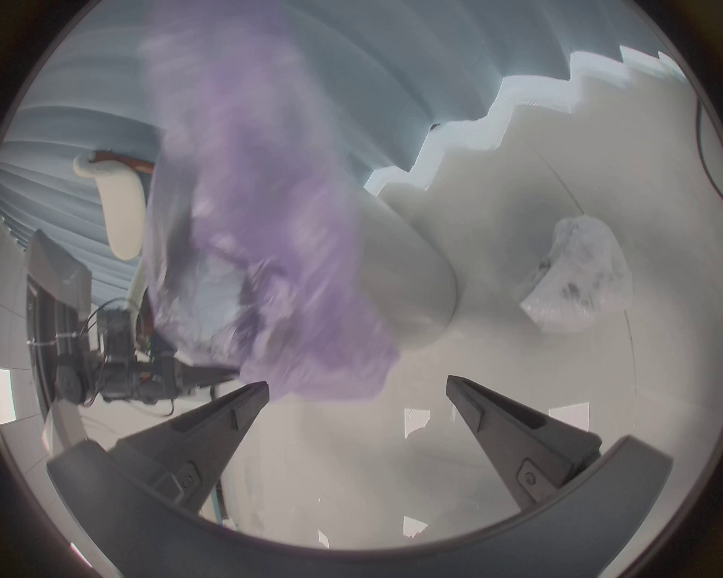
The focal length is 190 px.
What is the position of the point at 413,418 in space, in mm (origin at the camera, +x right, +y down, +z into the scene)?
(80, 198, 260)

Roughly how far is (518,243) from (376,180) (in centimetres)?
40.4

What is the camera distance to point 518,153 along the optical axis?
21.8 cm

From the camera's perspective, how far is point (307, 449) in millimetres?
444

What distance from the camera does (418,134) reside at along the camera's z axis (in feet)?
1.063

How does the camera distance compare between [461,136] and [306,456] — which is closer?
[461,136]

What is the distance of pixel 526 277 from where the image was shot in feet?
0.636

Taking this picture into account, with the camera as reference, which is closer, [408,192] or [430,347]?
[430,347]

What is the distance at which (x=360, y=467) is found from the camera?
11.88 inches

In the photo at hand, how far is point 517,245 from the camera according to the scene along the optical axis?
8.30 inches

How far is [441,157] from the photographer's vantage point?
342 mm

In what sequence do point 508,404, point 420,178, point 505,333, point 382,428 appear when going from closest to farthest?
1. point 508,404
2. point 505,333
3. point 382,428
4. point 420,178

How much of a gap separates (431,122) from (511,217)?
0.281 m

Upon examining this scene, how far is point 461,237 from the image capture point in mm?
278

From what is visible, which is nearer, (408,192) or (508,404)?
(508,404)

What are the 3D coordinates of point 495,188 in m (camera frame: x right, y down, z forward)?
(0.211, -0.157, 0.247)

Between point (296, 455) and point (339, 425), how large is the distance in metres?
0.275

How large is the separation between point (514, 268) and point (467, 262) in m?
0.068

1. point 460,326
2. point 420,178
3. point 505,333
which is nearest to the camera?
point 505,333

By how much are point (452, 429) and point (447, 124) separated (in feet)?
1.920

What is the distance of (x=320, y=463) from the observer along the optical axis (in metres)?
0.388

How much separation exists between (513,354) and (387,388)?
8.24 inches

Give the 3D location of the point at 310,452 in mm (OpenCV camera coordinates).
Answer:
(-140, 451, 431)
